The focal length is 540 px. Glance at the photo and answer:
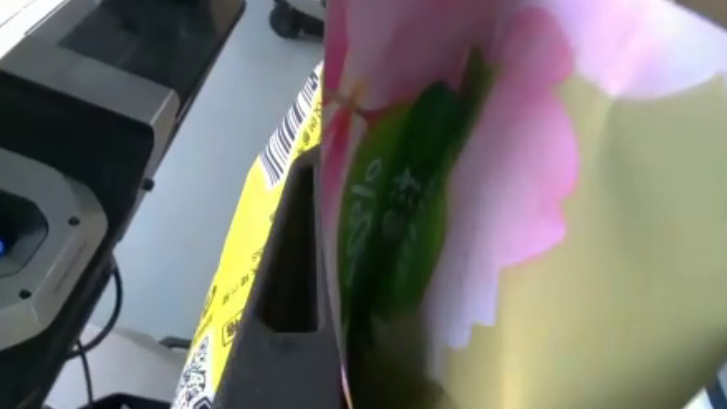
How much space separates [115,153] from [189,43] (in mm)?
140

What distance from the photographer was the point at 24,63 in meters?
0.389

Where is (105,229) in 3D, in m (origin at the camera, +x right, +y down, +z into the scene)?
(-0.182, 0.017, 0.365)

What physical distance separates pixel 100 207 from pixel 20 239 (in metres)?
0.056

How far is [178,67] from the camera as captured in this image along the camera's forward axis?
45.5 cm

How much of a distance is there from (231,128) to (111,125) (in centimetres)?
137.6

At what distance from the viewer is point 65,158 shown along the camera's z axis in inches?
15.14

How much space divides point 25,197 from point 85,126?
0.073 m

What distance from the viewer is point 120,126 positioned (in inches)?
15.47

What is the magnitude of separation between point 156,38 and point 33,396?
1.004 ft

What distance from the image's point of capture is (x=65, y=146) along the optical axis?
15.13 inches

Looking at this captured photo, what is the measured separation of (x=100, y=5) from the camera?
460mm

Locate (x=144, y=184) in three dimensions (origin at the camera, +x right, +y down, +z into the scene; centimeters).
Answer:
(-17.4, -1.6, 41.4)

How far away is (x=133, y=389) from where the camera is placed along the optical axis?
0.857 meters

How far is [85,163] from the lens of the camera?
0.387m

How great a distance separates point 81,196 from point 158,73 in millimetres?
131

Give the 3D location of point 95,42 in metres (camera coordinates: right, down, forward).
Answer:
(-0.226, -0.137, 0.432)

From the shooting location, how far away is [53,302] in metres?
0.317
